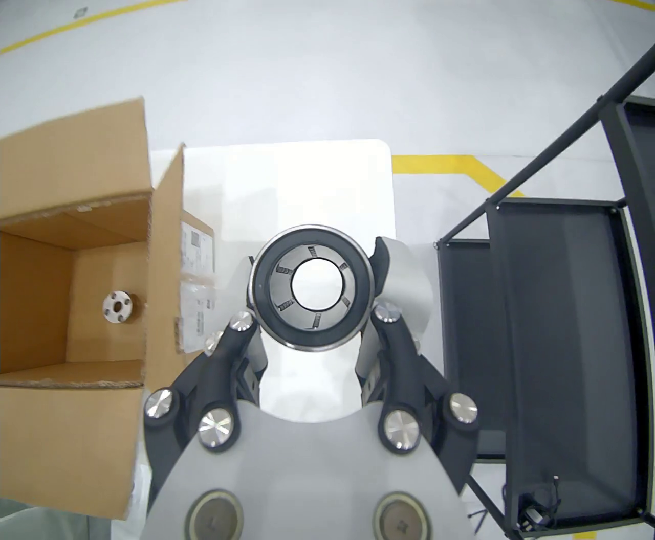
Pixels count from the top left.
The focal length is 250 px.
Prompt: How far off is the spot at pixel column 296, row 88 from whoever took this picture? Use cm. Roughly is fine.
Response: 122

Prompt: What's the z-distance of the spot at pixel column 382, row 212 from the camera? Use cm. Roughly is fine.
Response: 43

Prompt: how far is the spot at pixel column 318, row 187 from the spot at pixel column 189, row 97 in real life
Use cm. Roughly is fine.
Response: 130

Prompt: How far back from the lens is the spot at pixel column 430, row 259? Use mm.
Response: 984

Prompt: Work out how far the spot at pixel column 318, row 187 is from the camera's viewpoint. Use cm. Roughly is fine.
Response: 45

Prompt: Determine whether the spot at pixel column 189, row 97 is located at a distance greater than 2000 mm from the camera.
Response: No

